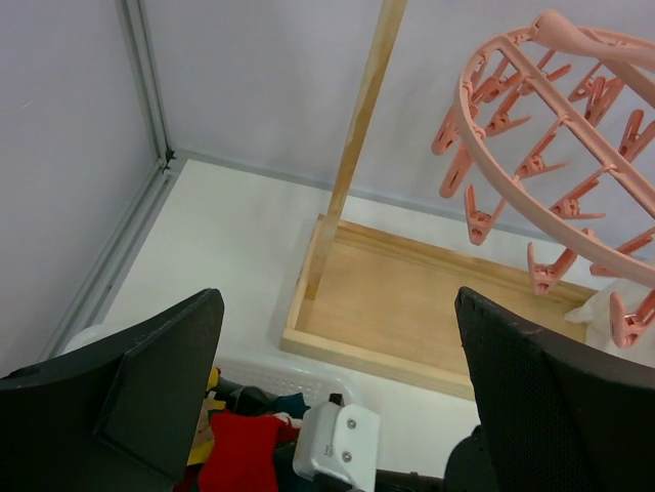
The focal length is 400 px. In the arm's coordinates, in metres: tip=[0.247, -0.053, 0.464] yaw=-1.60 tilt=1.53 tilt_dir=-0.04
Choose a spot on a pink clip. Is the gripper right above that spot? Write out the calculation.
Pink clip: at (628, 327)
Going straight down, the gripper lands at: (269, 474)
Offset right in the image: about 0.227 m
Offset up in the image: about 0.050 m
Image right, in the arm's axes = (cos(yaw), sin(yaw)) = (cos(-1.60), sin(-1.60)) = (-0.029, -1.000)
Image up, in the arm's axes = (-sin(yaw), cos(yaw)) = (1.000, -0.029)
Move = offset right * image right + offset up * image up = 0.227 * (-0.029, -1.000) + 0.050 * (1.000, -0.029) = (0.043, -0.228) m
Goal = tip + move = (0.247, -0.053) + (0.043, -0.228) = (0.290, -0.281) m
Distance to move = sqrt(0.043^2 + (-0.228)^2) = 0.232 m
Lined up (within 0.02 m)? 0.232 >= 0.02, so no
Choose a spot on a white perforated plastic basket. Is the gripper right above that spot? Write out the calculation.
White perforated plastic basket: at (280, 376)
Going straight down, the gripper lands at: (269, 474)
Offset right in the image: about 0.000 m
Offset up in the image: about 0.095 m
Image right, in the arm's axes = (cos(yaw), sin(yaw)) = (cos(-1.60), sin(-1.60)) = (-0.029, -1.000)
Image up, in the arm's axes = (-sin(yaw), cos(yaw)) = (1.000, -0.029)
Move = offset right * image right + offset up * image up = 0.000 * (-0.029, -1.000) + 0.095 * (1.000, -0.029) = (0.095, -0.003) m
Goal = tip + move = (0.247, -0.053) + (0.095, -0.003) = (0.342, -0.056) m
Distance to move = sqrt(0.095^2 + (-0.003)^2) = 0.095 m
Lined up (within 0.02 m)? 0.095 >= 0.02, so no
